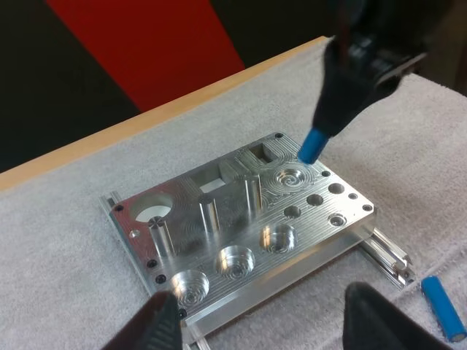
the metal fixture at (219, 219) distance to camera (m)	0.480
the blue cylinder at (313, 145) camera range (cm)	32.4
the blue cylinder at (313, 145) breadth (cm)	1.4
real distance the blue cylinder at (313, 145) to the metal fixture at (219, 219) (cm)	18.6
